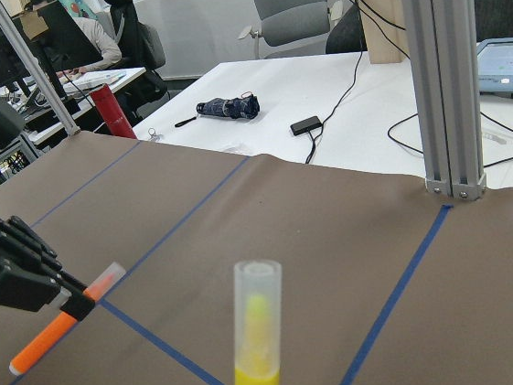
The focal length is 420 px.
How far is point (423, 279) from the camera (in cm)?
48.6
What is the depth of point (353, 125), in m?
1.009
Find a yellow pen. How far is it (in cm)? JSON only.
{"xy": [258, 278], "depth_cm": 13.9}
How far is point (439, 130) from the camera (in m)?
0.515
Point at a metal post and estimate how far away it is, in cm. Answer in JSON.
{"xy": [438, 0], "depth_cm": 42.5}
